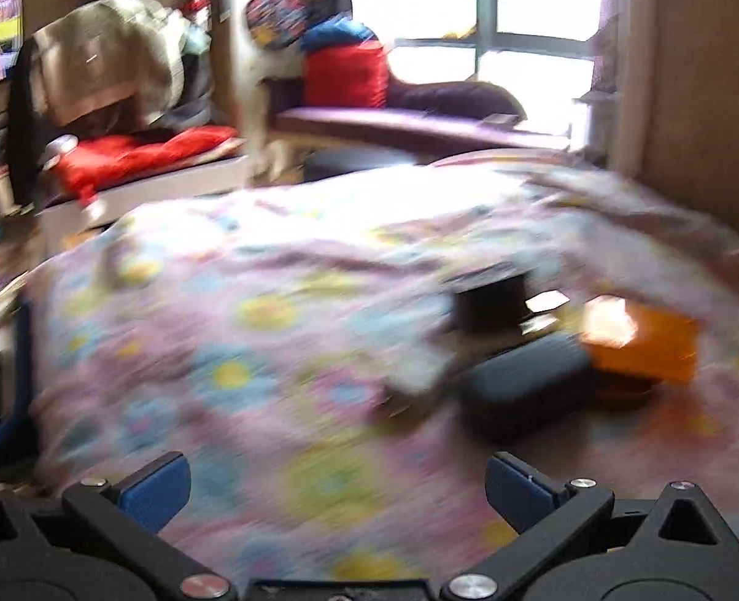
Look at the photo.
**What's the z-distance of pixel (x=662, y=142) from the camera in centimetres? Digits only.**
73.1

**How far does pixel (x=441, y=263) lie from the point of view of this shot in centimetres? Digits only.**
43.4

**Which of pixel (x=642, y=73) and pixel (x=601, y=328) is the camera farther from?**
pixel (x=642, y=73)

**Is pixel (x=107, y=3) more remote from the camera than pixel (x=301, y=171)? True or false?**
false

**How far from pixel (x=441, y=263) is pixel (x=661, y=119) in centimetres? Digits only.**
66.8

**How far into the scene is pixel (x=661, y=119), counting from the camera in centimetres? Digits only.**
71.7

